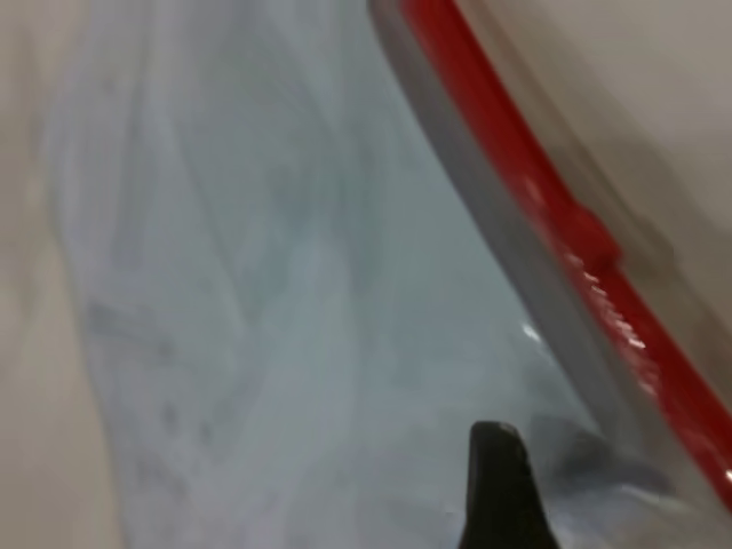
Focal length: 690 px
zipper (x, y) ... <515, 172>
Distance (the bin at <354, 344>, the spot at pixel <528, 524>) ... bin not visible
